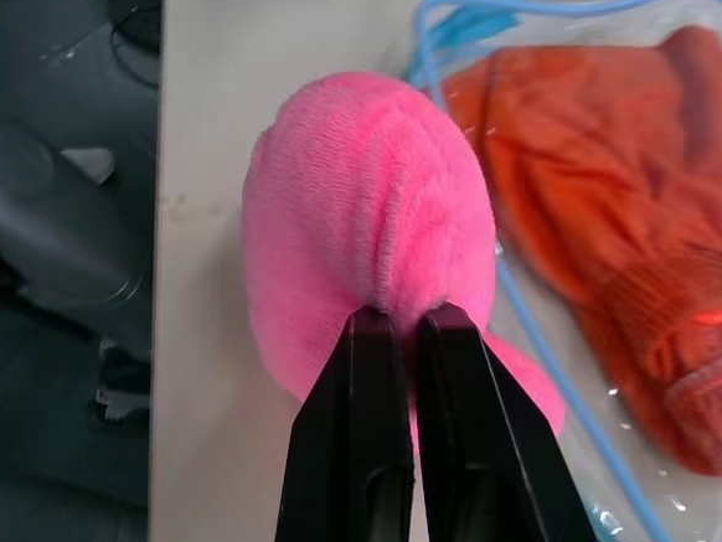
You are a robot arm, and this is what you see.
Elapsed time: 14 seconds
Input: i need the depth for point column 661, row 113
Spell it out.
Output: Two hundred twenty-nine millimetres
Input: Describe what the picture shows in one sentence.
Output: A black gripper holds a fuzzy pink plush object over a pale tabletop, beside a clear plastic bag with a blue edge and an orange-red fabric item.
Input: If you measured from the camera, would point column 489, row 396 or point column 213, row 438 be closer?
Output: Point column 489, row 396
Input: Is point column 56, row 246 nearer to the point the photo was taken from than the fluffy pink plush charm near column 367, row 220? Return a boolean.
Output: False
Input: Please tell me whether point column 489, row 233 or point column 505, row 432 is farther from the camera.
Output: Point column 489, row 233
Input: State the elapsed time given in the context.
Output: 14 seconds
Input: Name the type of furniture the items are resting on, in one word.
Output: Table
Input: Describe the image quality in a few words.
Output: Slightly soft and blurry
